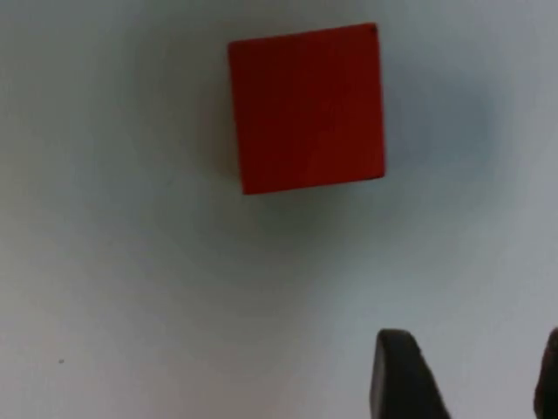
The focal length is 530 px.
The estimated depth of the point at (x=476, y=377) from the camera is 242 mm.
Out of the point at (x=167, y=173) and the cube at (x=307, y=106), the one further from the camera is the point at (x=167, y=173).
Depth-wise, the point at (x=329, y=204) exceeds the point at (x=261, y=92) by 56 mm.
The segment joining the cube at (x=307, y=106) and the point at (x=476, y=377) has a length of 150 mm.
